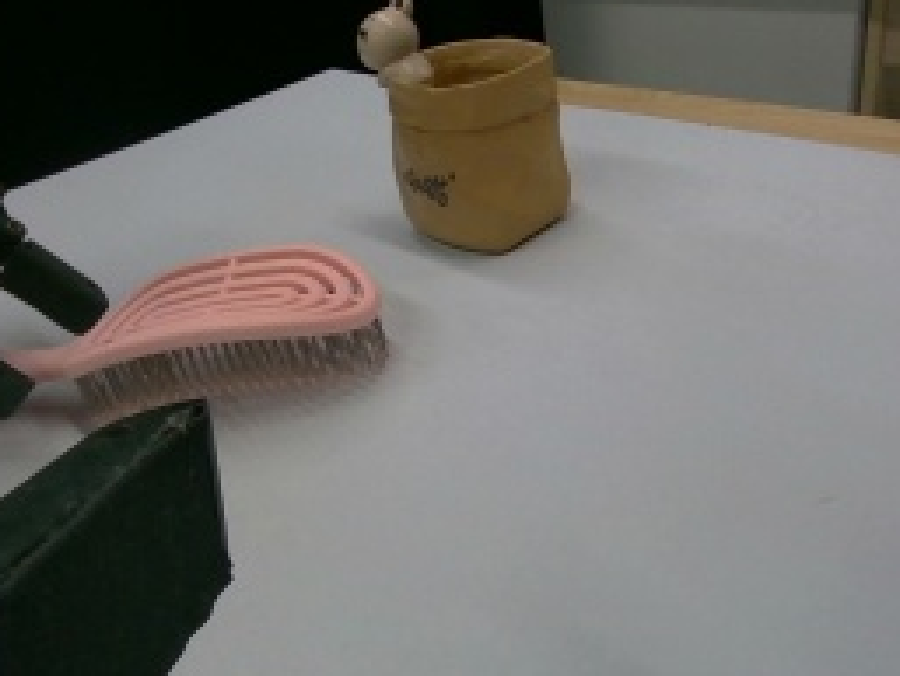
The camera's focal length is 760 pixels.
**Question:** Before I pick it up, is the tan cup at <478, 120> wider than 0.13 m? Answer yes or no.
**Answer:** no

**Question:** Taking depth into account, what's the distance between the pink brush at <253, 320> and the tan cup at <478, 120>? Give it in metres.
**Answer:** 0.122

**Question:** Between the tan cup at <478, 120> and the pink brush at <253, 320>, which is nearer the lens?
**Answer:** pink brush

